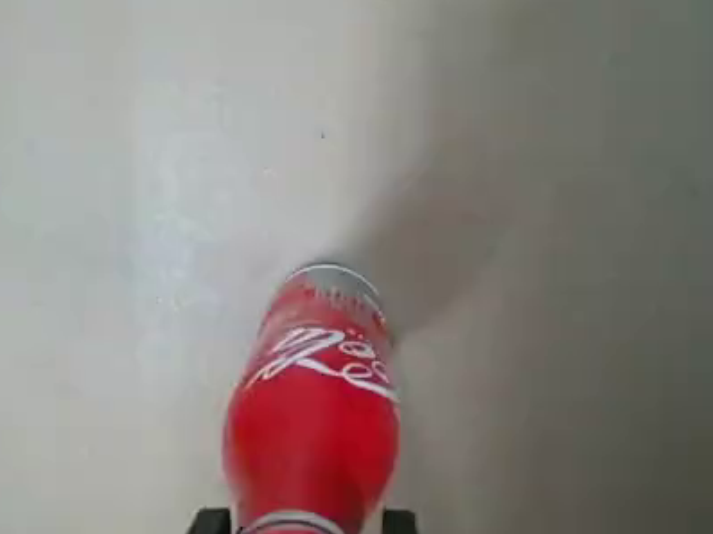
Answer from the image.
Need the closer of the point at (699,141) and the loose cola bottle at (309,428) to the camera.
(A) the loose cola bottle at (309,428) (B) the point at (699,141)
A
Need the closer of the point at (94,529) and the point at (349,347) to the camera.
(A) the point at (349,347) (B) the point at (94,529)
A
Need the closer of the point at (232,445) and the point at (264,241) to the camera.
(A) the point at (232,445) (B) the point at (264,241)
A
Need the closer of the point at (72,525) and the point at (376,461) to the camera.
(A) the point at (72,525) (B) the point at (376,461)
B
